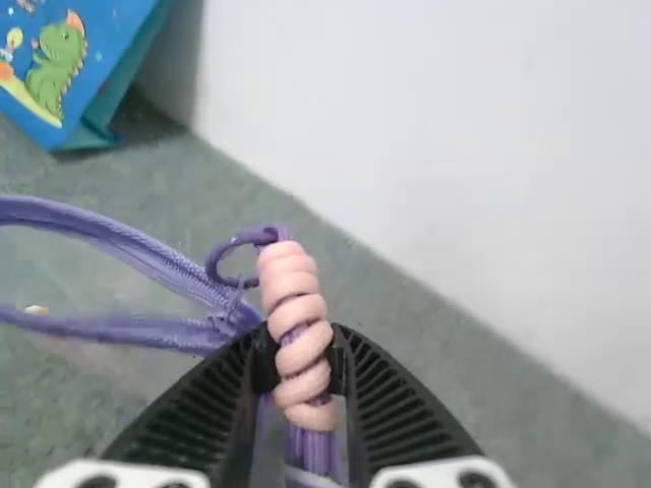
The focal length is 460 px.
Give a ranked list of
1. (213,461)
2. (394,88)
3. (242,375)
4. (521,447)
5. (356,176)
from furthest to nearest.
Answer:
(356,176)
(394,88)
(521,447)
(242,375)
(213,461)

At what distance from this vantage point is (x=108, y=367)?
334 mm

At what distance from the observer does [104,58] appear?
19.17 inches

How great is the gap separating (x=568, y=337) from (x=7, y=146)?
0.59 meters

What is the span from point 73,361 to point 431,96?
359 millimetres

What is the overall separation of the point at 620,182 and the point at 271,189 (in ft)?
1.13

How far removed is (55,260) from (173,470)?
0.38 m

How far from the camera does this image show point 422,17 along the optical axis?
38.9cm

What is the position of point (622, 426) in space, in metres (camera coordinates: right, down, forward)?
(0.255, 0.162, 0.408)

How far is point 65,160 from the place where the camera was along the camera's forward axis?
0.49 m

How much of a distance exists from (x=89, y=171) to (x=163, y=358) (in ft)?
0.81

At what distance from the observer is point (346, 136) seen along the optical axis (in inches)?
18.79

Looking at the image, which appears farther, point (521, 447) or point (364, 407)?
point (521, 447)

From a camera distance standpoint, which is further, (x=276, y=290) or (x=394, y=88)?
(x=394, y=88)

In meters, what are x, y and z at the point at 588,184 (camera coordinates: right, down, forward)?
(0.204, -0.049, 0.371)

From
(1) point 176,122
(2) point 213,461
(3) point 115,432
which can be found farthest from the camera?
(1) point 176,122

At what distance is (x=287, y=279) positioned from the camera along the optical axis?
0.12m

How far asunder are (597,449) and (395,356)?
0.18 metres

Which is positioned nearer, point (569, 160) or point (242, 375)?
point (242, 375)

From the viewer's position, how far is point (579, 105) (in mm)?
353

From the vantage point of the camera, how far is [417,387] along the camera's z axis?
0.324 ft

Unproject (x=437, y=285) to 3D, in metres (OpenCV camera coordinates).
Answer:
(0.108, 0.043, 0.484)

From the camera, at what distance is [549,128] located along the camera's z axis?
1.215 feet
